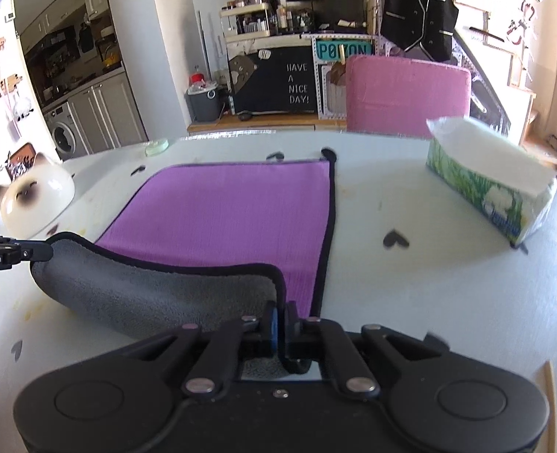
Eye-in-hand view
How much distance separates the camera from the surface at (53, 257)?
0.19 m.
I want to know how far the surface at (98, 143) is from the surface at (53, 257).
2.77 m.
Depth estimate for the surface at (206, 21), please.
1.77 m.
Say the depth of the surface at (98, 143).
2.26 m.
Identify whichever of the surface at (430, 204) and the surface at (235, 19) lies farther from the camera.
The surface at (235, 19).
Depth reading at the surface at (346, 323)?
0.20 m.
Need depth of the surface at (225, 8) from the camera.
1.41 m.
